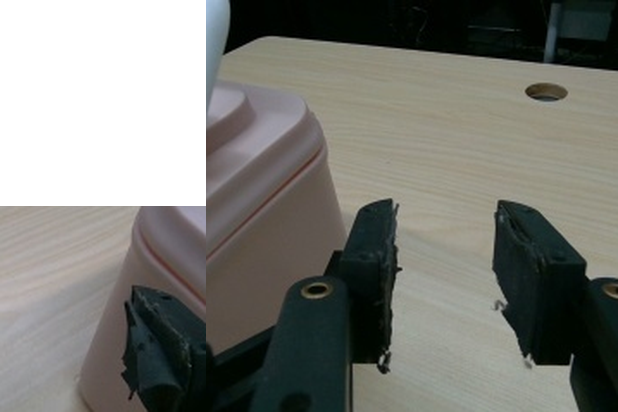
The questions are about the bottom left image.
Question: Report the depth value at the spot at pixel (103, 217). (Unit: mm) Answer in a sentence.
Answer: Measured from the camera, the spot at pixel (103, 217) is 346 millimeters away.

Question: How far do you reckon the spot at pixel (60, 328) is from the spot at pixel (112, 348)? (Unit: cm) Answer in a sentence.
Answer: Measured point to point, the spot at pixel (60, 328) and the spot at pixel (112, 348) are 8.8 centimeters apart.

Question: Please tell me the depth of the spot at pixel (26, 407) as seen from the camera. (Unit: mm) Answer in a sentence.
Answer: Seen from the camera, the spot at pixel (26, 407) lies at a depth of 227 millimeters.

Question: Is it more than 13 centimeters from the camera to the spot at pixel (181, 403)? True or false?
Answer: False.

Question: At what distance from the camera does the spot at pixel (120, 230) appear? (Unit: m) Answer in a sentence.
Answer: Measured from the camera, the spot at pixel (120, 230) is 0.341 meters away.

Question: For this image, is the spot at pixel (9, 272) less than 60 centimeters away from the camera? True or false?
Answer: True.

